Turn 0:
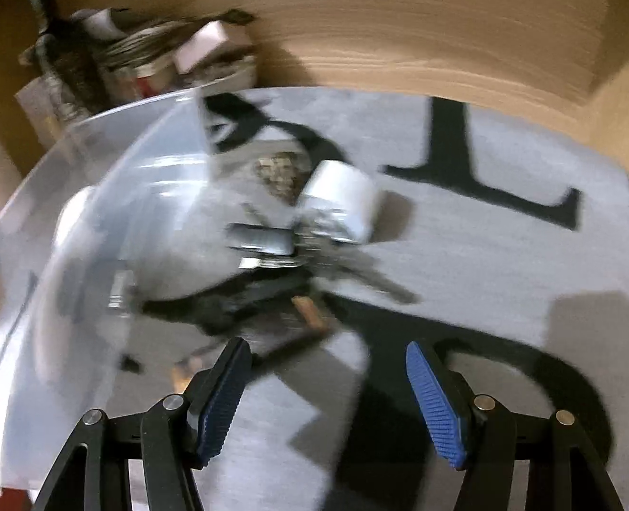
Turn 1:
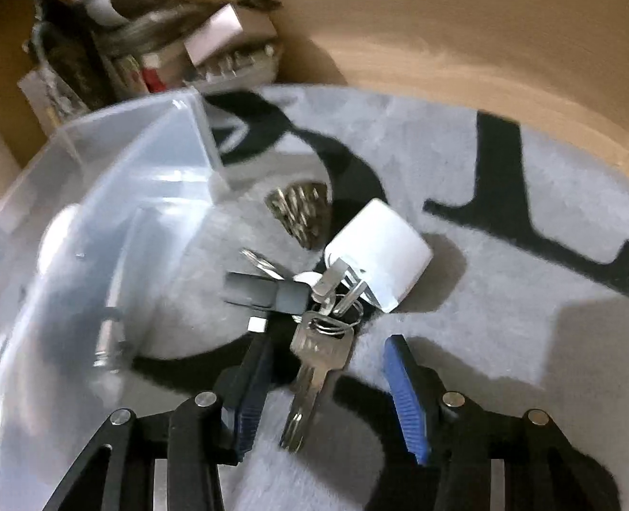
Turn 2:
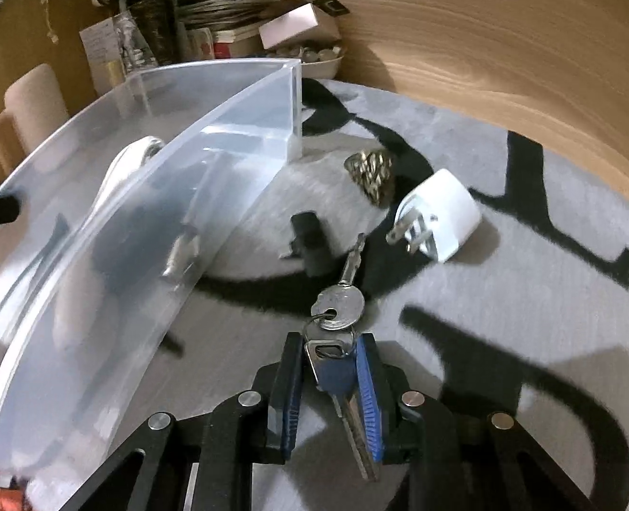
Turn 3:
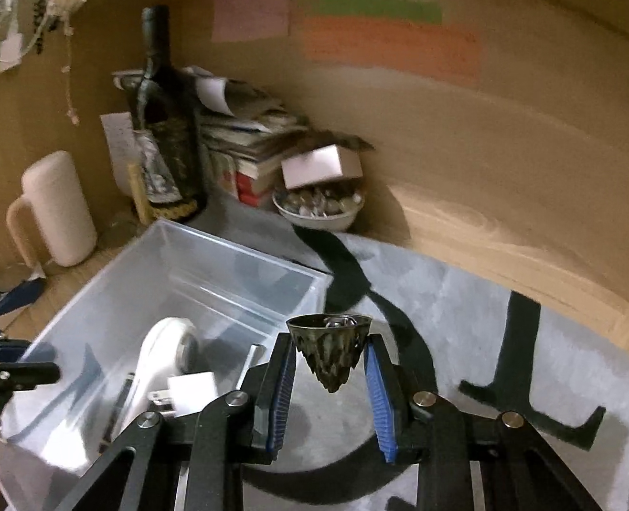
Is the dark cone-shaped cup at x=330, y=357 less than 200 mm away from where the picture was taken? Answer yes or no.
Yes
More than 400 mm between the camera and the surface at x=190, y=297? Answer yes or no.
No
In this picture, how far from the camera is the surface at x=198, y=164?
311 mm
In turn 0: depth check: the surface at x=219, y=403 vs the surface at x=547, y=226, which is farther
The surface at x=547, y=226
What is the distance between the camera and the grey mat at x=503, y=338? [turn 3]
236 mm
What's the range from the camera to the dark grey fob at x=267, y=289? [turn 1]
135 mm
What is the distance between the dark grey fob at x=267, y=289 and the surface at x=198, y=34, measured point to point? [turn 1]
279 mm
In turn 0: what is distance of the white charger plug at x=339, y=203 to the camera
149 mm
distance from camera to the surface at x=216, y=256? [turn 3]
231 mm
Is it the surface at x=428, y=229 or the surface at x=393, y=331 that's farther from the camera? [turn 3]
The surface at x=428, y=229
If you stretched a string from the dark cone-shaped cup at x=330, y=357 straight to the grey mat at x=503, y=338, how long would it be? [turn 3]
222 mm
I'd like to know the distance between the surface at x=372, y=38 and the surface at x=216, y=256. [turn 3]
287 mm
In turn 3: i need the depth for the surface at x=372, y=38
264 mm
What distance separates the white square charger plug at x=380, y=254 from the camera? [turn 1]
112 mm
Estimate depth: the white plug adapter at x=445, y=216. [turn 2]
133 mm
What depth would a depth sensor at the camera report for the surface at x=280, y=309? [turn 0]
148 mm
